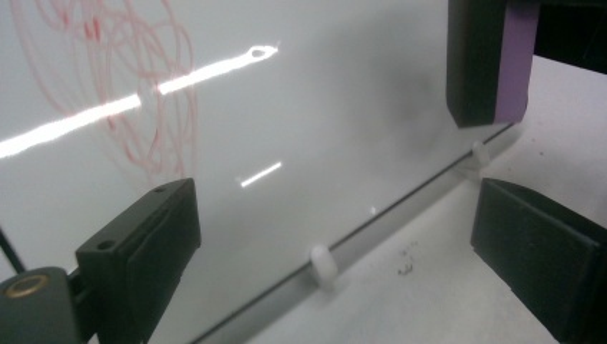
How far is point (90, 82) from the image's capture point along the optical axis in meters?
0.14

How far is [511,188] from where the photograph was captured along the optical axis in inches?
3.31

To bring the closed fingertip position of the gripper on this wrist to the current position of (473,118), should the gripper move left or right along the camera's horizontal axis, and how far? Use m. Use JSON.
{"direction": "right", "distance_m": 0.073}

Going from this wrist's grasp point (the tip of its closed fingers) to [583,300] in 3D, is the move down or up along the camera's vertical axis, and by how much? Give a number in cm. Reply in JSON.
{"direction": "down", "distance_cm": 1.9}

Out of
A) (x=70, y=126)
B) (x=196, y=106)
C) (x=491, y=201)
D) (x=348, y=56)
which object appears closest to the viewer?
(x=491, y=201)

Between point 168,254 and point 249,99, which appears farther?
point 249,99

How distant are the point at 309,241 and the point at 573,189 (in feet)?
0.79

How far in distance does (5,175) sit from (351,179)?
6.74 inches

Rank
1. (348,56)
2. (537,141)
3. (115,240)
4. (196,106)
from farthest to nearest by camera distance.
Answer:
(537,141) > (348,56) > (196,106) > (115,240)

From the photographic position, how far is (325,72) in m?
0.20

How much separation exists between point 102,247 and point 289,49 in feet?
0.51

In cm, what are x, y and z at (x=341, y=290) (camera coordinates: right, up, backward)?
(2.5, -7.7, -20.2)

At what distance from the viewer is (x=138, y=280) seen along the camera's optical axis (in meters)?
0.06

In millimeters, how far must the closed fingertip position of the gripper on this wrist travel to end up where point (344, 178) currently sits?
88

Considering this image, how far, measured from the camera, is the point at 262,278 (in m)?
0.17

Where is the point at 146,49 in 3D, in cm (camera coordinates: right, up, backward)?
(-7.7, 6.0, -15.2)

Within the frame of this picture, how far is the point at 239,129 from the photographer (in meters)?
0.17

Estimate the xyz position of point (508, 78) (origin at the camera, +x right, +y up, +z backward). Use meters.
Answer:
(0.093, 0.043, -0.140)

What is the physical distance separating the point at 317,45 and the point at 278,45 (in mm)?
26

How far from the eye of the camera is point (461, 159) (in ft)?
0.83

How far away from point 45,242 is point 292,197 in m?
0.12

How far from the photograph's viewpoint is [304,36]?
0.626 feet

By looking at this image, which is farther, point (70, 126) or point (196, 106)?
point (196, 106)

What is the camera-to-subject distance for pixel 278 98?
0.18 meters

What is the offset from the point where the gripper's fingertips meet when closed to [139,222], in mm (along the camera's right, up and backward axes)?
(-46, -4, 46)

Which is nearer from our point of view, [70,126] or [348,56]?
[70,126]

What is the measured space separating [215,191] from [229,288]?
0.173 ft
